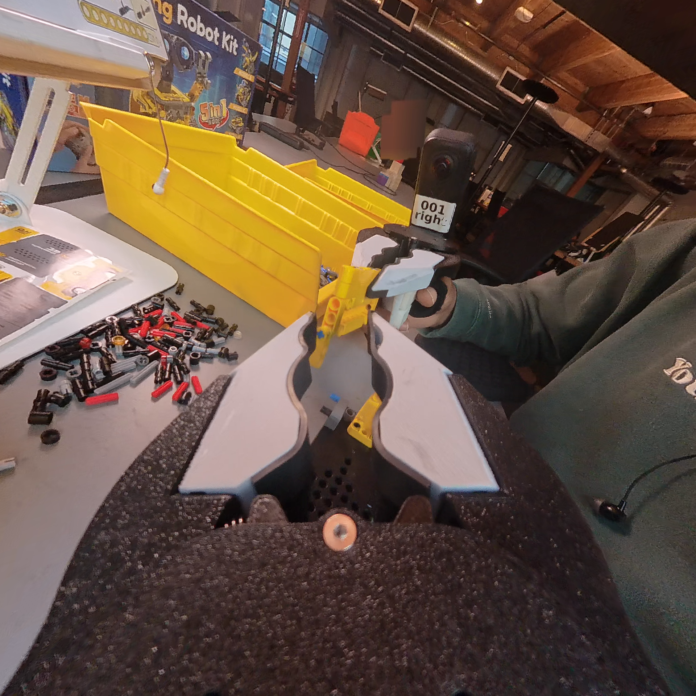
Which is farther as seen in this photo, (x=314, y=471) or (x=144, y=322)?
(x=144, y=322)

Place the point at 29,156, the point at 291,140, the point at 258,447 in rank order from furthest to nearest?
the point at 291,140
the point at 29,156
the point at 258,447

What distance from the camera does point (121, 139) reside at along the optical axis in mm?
281

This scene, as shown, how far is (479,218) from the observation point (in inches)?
178.28

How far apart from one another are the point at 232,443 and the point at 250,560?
0.030 m

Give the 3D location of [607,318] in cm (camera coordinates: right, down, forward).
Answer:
(29.5, -3.3, 33.2)

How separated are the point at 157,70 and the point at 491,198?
200.68 inches

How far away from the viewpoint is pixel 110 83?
20.8cm

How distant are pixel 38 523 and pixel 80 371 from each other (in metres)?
0.095

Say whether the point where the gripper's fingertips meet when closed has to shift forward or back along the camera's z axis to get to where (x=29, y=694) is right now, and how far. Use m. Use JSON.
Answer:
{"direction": "back", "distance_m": 0.114}

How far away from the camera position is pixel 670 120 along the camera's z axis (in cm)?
450.5

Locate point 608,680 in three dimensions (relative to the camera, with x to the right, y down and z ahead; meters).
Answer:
(0.034, 0.043, 0.038)

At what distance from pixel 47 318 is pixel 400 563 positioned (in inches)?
10.93

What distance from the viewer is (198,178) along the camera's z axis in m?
0.264

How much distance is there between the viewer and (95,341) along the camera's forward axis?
0.217 m

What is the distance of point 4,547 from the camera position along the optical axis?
127 millimetres

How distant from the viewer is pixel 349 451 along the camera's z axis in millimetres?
205

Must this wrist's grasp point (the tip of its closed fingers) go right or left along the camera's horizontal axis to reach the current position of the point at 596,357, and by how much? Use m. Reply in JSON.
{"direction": "right", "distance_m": 0.240}

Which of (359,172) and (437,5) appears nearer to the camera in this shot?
(359,172)

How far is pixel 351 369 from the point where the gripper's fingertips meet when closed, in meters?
0.168

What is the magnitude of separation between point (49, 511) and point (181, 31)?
548 millimetres

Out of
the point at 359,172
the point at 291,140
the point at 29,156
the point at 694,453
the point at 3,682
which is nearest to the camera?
the point at 3,682

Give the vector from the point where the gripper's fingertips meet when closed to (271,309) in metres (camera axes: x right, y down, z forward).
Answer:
(-0.083, -0.027, 0.163)

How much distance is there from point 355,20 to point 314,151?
6125 millimetres

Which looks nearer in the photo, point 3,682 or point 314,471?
point 3,682

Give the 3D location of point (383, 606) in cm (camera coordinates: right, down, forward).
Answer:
(0.5, 3.9, 4.4)

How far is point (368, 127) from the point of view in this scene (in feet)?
8.779
